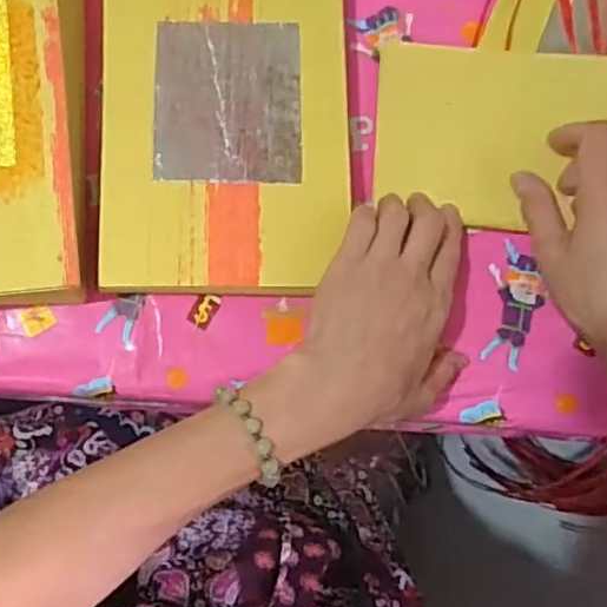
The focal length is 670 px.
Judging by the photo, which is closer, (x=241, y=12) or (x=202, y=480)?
(x=202, y=480)

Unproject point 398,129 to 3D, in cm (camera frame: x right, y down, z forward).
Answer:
(6.2, -11.7, 46.0)

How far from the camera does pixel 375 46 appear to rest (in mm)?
463

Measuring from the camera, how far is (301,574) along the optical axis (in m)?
0.462

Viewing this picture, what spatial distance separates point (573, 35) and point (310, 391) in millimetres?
323

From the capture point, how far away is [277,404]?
1.133ft

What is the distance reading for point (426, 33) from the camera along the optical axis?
1.542 feet

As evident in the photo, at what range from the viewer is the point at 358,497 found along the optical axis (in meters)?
0.587

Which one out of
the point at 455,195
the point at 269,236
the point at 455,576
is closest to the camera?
the point at 269,236

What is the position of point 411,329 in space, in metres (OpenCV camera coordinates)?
(0.056, 0.013, 0.375)

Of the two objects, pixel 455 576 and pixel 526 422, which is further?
pixel 455 576

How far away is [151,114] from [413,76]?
181 millimetres

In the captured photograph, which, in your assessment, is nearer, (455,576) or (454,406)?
(454,406)

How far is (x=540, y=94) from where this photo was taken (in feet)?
1.512

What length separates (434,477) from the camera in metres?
1.045

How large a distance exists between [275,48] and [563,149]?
0.630 feet

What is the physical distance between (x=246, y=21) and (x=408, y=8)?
0.396 ft

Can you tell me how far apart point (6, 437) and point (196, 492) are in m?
0.311

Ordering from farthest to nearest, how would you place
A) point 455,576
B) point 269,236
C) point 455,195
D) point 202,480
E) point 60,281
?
1. point 455,576
2. point 455,195
3. point 269,236
4. point 60,281
5. point 202,480

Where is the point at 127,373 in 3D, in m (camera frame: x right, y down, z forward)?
(-0.112, 0.044, 0.419)

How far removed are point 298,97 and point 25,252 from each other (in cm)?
19.3

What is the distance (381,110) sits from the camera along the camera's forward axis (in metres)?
0.460

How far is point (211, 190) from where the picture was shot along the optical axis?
1.330 ft
